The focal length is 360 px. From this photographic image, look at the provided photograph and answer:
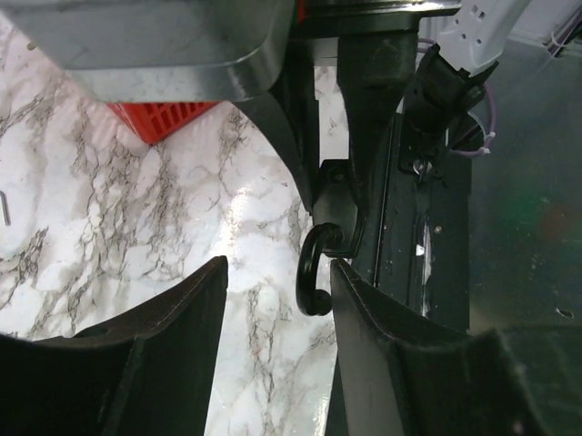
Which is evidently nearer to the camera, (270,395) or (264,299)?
(270,395)

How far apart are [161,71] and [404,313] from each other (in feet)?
0.25

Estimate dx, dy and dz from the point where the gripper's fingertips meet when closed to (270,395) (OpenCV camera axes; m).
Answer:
(-0.019, 0.172, 0.240)

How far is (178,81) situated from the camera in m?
0.06

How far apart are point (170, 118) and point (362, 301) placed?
0.44 metres

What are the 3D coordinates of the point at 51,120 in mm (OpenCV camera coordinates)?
(-336, -142, 489)

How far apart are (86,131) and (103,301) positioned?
9.54 inches

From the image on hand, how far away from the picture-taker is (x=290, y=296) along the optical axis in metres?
0.43

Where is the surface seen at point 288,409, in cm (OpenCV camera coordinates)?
(-0.5, 20.4, 38.7)

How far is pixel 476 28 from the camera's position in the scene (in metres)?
0.39

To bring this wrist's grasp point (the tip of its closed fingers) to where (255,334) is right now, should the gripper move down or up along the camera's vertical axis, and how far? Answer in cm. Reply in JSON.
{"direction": "down", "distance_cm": 11.2}

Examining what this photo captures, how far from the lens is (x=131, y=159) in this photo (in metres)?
0.48

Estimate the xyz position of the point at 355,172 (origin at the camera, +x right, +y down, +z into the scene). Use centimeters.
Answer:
(2.9, -2.4, 16.8)

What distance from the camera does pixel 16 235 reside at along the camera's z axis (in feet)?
1.38

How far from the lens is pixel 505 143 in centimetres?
57.5

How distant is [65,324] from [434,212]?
0.48 m

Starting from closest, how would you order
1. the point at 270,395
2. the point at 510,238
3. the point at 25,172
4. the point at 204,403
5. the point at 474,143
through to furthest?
1. the point at 204,403
2. the point at 270,395
3. the point at 25,172
4. the point at 510,238
5. the point at 474,143

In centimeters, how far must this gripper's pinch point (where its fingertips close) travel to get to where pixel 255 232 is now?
31.6

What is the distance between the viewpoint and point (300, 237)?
18.41 inches

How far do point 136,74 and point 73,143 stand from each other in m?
0.51

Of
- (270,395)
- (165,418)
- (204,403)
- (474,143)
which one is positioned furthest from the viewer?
(474,143)

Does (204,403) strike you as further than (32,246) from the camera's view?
No

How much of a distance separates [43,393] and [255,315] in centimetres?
38.6

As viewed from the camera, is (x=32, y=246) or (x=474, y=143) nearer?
(x=32, y=246)

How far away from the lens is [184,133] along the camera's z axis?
0.51m

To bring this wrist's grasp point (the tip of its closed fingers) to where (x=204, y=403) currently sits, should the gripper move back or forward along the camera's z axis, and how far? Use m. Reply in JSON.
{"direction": "back", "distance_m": 0.039}

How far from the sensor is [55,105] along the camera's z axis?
19.66 inches
